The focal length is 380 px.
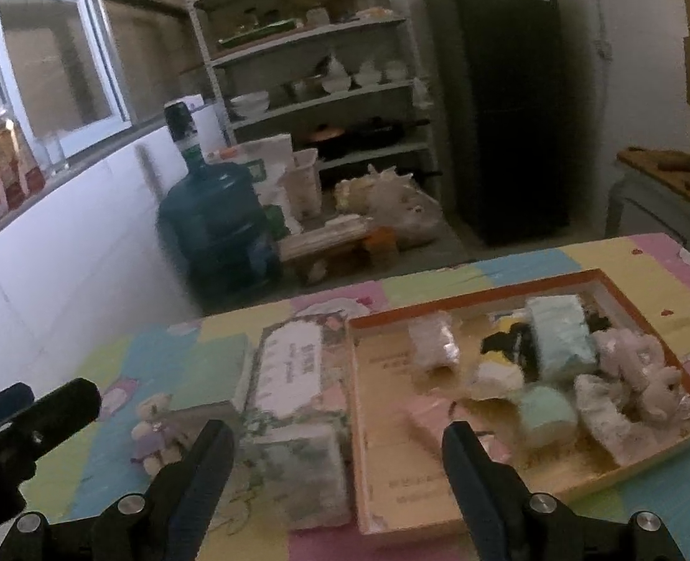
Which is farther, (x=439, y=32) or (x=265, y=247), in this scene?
(x=439, y=32)

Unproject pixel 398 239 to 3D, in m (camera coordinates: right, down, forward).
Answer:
(0.151, -0.118, 1.083)

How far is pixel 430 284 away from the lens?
0.466m

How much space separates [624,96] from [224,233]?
6.028ft

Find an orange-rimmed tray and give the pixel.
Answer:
(654,330)

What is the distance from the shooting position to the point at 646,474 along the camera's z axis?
0.197 m

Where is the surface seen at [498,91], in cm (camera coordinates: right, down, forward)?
(71.9, -91.3, 156.7)

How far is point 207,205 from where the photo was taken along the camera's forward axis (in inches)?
36.75

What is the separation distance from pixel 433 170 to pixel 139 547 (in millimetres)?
2056

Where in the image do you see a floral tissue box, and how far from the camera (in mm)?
(297,398), 281 mm

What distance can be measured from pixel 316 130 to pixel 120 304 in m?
1.574

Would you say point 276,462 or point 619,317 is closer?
point 276,462

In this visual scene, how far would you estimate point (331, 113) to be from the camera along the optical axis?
1.982 m

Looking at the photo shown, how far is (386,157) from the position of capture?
1990mm

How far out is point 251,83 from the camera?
1.910 metres

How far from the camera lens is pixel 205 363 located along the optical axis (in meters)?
0.330

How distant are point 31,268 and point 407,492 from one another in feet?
1.994

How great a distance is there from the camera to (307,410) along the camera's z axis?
269 mm

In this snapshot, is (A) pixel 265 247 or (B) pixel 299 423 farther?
(A) pixel 265 247
